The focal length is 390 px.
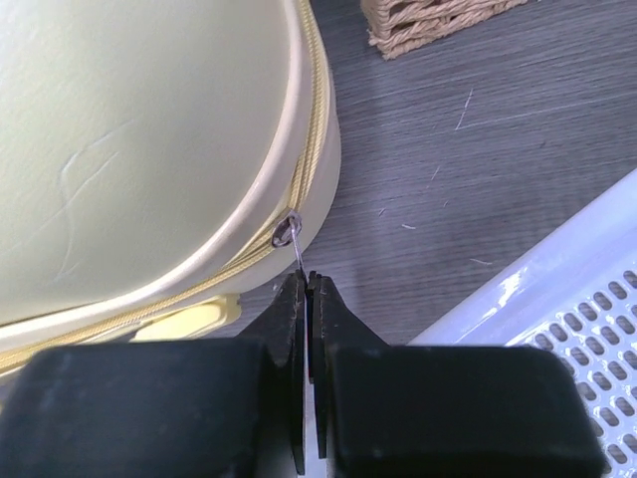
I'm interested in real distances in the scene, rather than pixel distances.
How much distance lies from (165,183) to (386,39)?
7.35 inches

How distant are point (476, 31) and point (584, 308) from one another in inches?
6.97

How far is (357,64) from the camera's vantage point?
0.853ft

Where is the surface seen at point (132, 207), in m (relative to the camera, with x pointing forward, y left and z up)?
(0.102, 0.049, 0.008)

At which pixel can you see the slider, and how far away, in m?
(287, 231), 0.136 m

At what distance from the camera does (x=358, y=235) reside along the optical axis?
0.817 feet

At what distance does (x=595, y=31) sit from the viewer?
22.6 centimetres

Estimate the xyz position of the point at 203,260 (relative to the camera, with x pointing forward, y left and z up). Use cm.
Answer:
(12.7, 3.8, -0.7)

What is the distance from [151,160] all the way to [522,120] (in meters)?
0.217

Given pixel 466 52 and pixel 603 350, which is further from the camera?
pixel 466 52

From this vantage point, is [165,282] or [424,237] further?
[424,237]

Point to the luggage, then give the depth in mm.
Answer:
(129, 129), 91 mm

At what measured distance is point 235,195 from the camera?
121mm

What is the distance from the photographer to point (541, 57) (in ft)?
0.762

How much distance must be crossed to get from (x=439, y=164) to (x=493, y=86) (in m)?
0.058

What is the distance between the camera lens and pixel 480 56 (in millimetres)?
241

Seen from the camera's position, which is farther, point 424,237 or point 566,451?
point 424,237

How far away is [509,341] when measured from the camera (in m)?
0.212

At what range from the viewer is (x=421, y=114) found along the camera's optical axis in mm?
247
